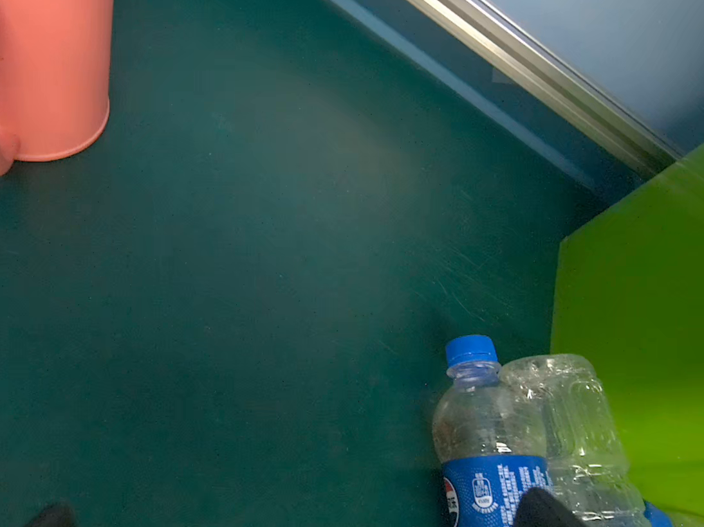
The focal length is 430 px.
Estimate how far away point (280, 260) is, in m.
0.29
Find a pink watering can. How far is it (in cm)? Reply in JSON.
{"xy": [11, 51], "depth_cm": 19.2}
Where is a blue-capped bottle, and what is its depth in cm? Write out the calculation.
Location: (487, 429)
Edges: (444, 483), (546, 468)
Span in pixels = √((546 - 444)² + (483 - 468)²) = 103 px
Real span ≈ 5.4 cm
Depth = focal length × real span / span in pixels = 430 × 5.4 / 103 = 22.5 cm
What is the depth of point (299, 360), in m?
0.26
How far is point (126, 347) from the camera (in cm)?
22.9
